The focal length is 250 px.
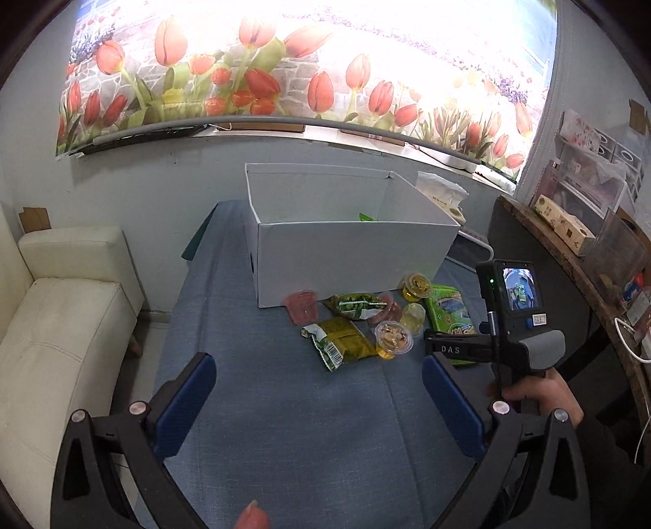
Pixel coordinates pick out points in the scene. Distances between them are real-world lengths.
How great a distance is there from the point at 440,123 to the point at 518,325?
0.592 meters

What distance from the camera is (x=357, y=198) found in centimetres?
47.3

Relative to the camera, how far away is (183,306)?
28.7cm

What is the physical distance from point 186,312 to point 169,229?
1.613ft

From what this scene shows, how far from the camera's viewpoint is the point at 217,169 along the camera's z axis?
1.792 ft

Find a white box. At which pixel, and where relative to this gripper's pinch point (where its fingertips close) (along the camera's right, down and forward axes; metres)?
(350,252), offset (0.034, -0.068, 0.159)

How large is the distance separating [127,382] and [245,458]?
0.856m

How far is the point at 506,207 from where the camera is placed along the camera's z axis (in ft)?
2.071

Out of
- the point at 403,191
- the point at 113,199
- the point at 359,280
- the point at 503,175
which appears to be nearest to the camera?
the point at 359,280

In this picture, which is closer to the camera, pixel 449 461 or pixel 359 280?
pixel 449 461

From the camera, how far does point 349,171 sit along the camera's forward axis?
0.429 metres

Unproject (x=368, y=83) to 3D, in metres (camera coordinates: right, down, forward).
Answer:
(0.107, -0.451, 0.433)

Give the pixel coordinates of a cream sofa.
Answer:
[61, 318]

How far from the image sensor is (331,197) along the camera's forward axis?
0.453 metres

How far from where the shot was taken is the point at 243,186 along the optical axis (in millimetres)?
591

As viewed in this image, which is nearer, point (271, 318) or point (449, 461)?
point (449, 461)

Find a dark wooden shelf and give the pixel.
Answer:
(570,252)

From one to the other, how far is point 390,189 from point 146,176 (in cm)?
62.0

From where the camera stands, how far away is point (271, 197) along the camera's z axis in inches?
16.43

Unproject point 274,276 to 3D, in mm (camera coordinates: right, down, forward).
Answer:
(-53, -5, 279)
